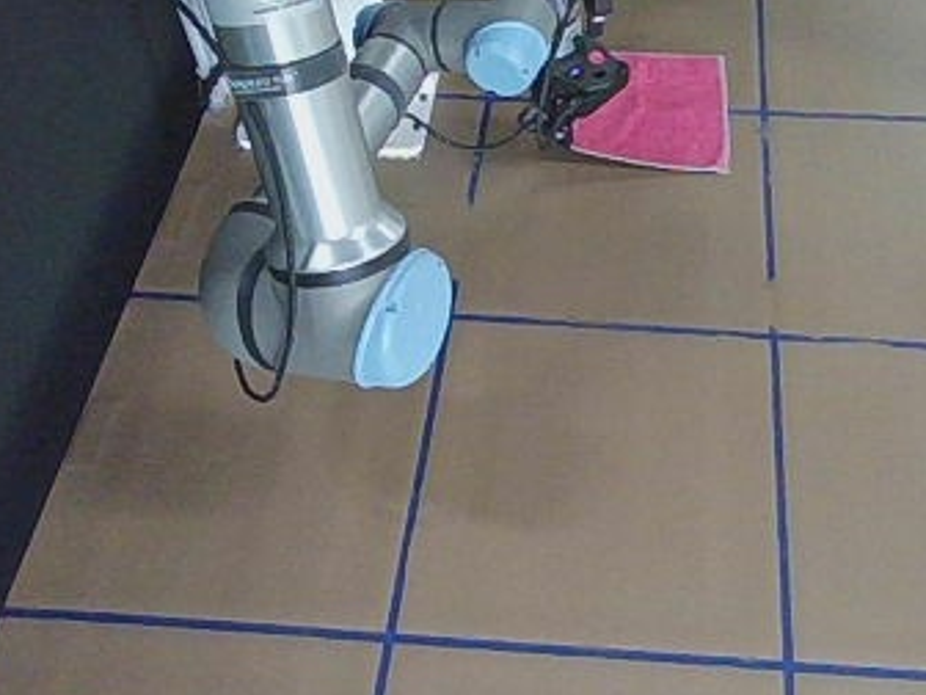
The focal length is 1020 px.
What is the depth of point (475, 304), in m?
1.262
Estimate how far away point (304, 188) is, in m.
0.759
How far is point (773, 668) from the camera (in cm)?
100.1
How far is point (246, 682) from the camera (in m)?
0.997
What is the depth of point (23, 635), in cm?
102.2
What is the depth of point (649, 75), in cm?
150.1
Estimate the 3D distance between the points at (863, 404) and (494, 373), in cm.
43.1
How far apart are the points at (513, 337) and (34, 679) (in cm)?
61.3
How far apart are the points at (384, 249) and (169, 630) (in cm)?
50.2
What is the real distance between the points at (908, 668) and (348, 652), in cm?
55.4
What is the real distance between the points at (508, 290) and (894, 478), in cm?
51.0
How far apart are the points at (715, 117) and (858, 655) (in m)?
0.778
